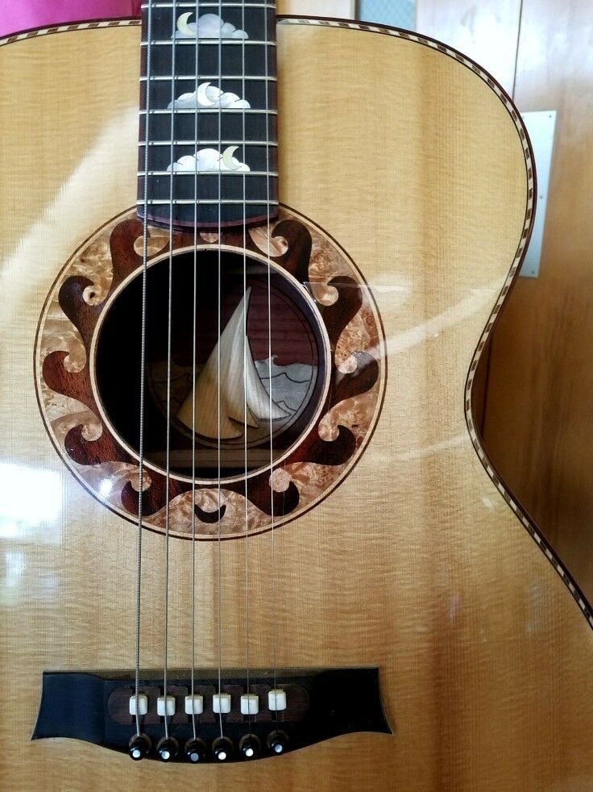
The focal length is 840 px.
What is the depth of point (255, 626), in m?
0.357
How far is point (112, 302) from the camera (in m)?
0.360
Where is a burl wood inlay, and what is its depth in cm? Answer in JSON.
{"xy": [263, 487], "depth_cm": 36.1}
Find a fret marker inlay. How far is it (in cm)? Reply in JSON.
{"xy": [210, 161], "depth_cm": 36.0}
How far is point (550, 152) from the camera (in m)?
0.483
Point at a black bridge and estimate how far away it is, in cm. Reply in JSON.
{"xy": [216, 709], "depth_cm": 35.1}
